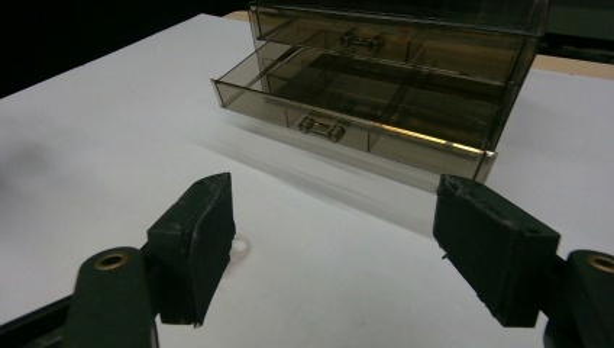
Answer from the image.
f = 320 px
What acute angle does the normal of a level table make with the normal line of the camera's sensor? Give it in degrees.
46 deg.
